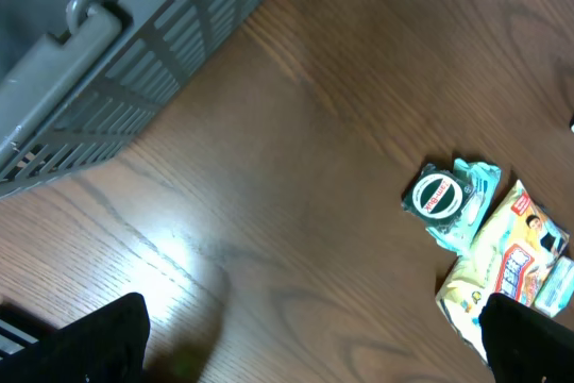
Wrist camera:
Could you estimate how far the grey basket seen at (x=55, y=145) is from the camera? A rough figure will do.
~0.19 metres

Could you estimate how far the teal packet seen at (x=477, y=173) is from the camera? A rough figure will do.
~0.42 metres

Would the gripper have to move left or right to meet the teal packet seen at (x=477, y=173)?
right

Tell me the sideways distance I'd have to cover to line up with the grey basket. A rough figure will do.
left by 0.14 metres

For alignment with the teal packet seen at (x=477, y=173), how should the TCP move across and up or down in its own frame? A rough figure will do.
right by 0.20 metres and down by 0.09 metres

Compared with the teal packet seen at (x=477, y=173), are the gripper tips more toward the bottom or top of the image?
bottom

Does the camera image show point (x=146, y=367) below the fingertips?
yes

